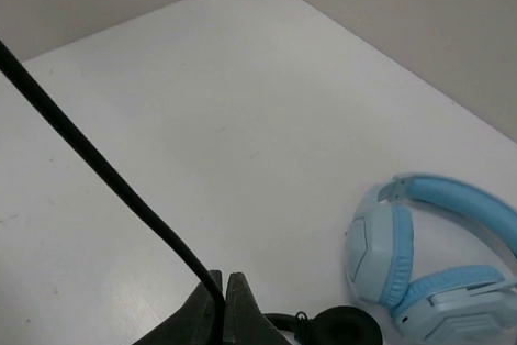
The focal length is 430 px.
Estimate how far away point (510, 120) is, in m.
0.59
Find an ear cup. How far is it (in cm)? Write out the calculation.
Position in the image: (475, 276)
Edge pixels: (403, 299), (493, 268)
Span in pixels = √((493 − 403)² + (299 − 268)²) = 95 px
Real span ≈ 8.7 cm
Distance from the camera = focal length × real span ÷ span in pixels = 430 × 8.7 ÷ 95 = 39.4 cm
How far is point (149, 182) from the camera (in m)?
0.54
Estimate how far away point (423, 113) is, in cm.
62.9
